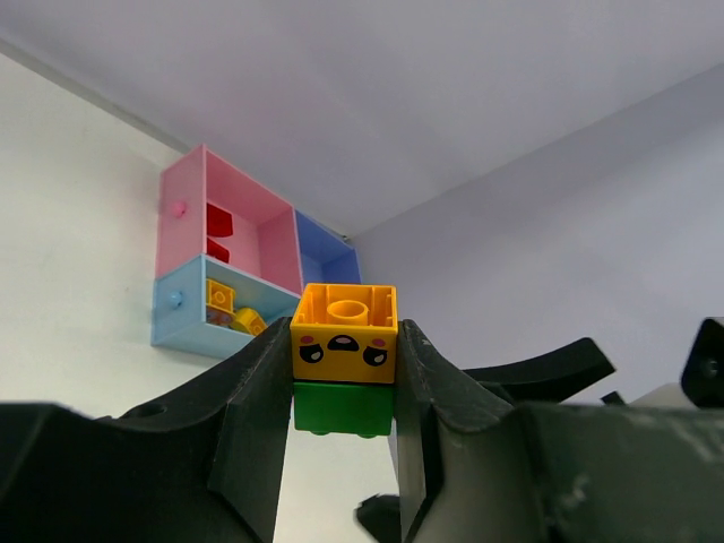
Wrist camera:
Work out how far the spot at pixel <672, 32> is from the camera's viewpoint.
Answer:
About 24 inches from the camera.
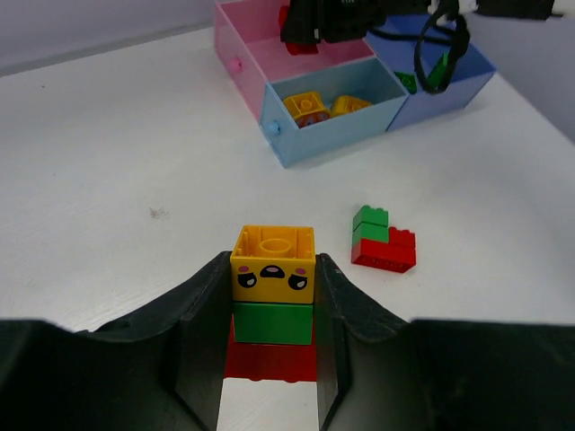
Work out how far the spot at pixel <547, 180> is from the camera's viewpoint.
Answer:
About 20 inches from the camera.
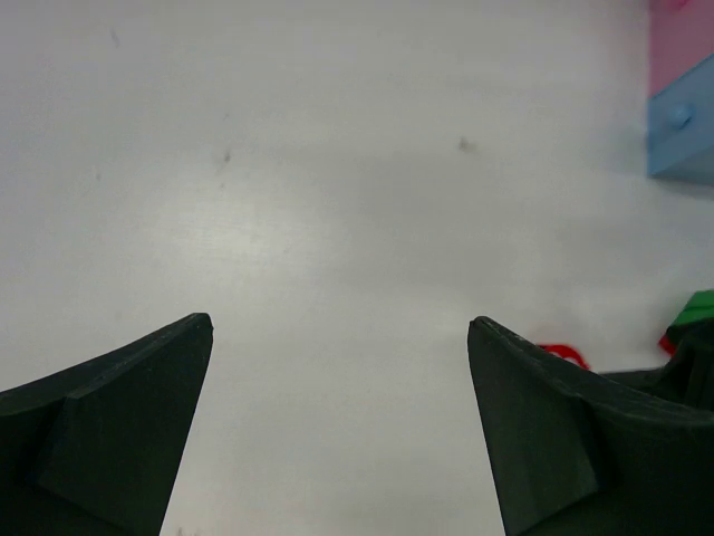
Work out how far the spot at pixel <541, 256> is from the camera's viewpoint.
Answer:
About 14 inches from the camera.
